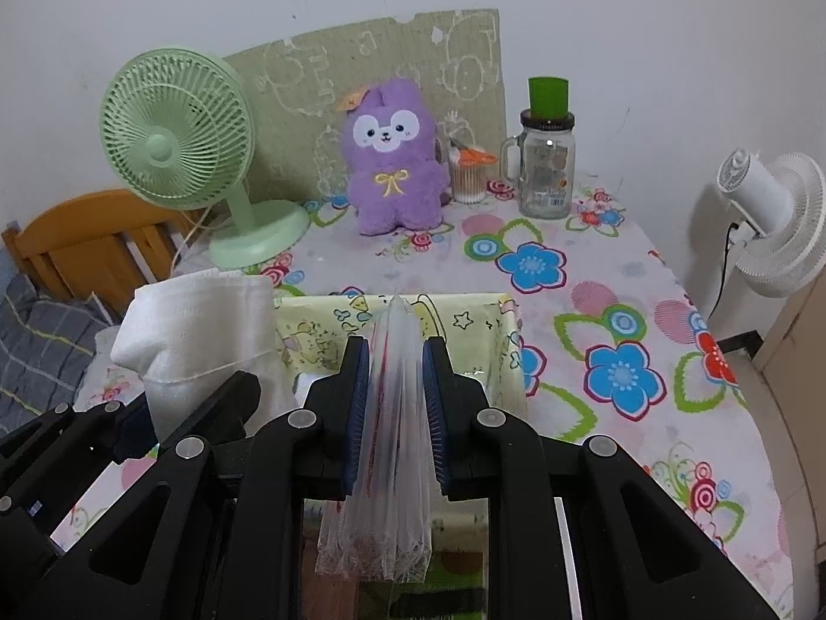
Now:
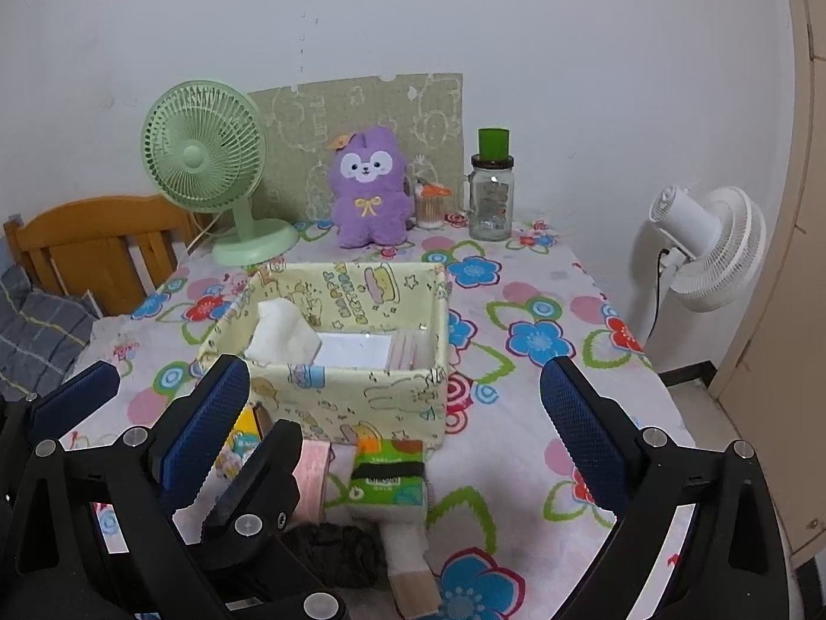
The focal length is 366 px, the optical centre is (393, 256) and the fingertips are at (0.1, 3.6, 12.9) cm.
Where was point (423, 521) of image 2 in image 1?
out of view
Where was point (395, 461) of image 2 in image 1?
[445, 590]
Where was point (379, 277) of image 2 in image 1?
[415, 313]
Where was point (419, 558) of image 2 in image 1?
out of view
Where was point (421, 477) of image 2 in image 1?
[481, 612]
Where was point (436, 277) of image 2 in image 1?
[500, 316]
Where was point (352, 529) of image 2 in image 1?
out of view
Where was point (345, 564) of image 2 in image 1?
out of view
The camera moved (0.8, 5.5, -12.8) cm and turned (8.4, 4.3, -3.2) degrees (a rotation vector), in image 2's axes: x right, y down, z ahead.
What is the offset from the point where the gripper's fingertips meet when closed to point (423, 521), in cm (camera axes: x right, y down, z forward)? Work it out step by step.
Same point in image 1: out of view, so can't triangulate
Estimated depth: about 19.7 cm
Right of the camera: about 2.0 cm
Down from the camera: about 17.7 cm
Offset = (right, down, depth) - fingertips = (2.0, 17.7, 19.7) - (0.1, 3.6, 12.9) = (1.9, 14.1, 6.8) cm
Is that point where the fingertips would close? no
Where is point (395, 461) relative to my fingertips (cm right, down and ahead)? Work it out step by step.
Same point in image 1: (445, 590)
Lens distortion: too large to triangulate
Estimated depth: about 24.1 cm
Right of the camera: about 0.1 cm
Down from the camera: about 15.3 cm
Offset = (right, down, depth) - fingertips = (0.1, 15.3, 24.1) - (0.1, 3.6, 12.9) = (0.0, 11.7, 11.2) cm
Is that point where the fingertips would close? no
